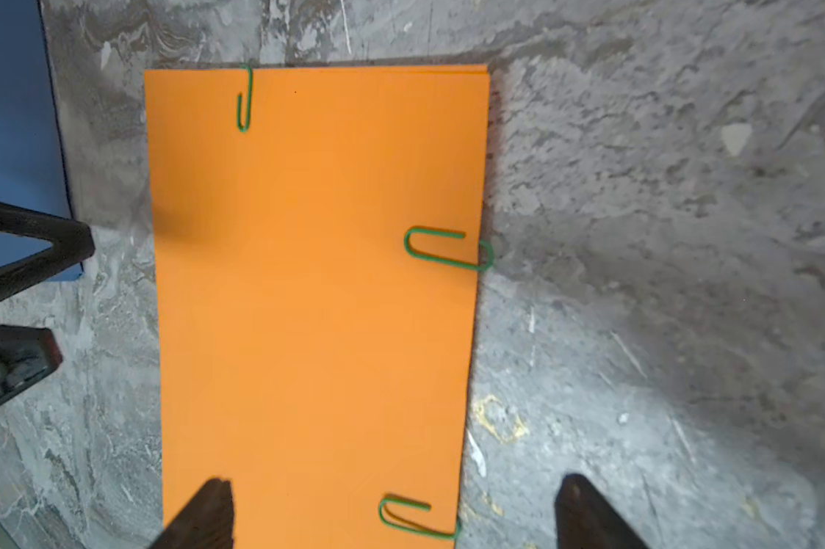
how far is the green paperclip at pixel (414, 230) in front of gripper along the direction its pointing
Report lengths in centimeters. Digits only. 6.6
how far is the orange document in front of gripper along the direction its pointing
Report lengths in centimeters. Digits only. 7.5
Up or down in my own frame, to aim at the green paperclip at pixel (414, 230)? up
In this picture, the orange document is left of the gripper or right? left
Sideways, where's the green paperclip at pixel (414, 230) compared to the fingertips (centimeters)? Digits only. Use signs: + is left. -0.3
